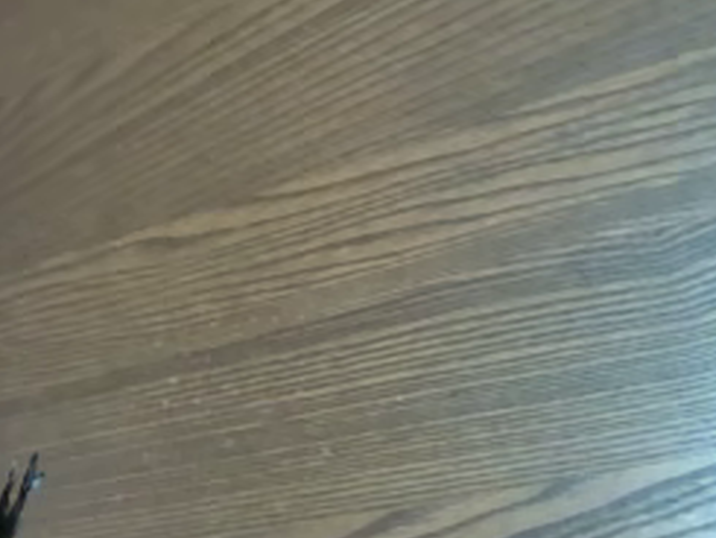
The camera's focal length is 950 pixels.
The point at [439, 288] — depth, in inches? 16.8 inches or so.
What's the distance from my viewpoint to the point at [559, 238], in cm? Maybe 40.2 centimeters.
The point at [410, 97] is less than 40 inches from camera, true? yes
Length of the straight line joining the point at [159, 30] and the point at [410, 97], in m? The distance is about 0.183 meters.
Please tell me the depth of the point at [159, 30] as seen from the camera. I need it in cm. Maybe 56.1 centimeters.
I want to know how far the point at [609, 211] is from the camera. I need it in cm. Close to 39.2 centimeters.
